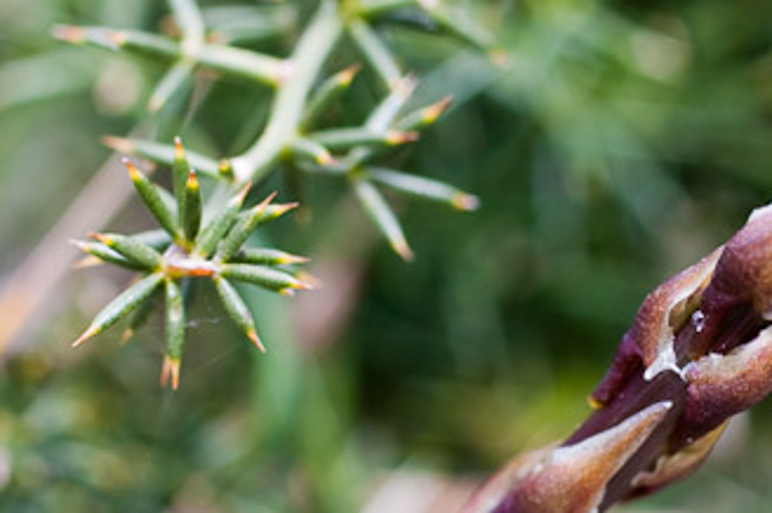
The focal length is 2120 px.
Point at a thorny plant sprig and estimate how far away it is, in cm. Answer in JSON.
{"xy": [191, 260], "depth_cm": 9.2}
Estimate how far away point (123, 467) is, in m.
0.148
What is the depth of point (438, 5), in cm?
11.7
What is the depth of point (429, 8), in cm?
11.5
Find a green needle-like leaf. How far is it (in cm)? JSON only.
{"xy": [424, 187], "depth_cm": 11.1}
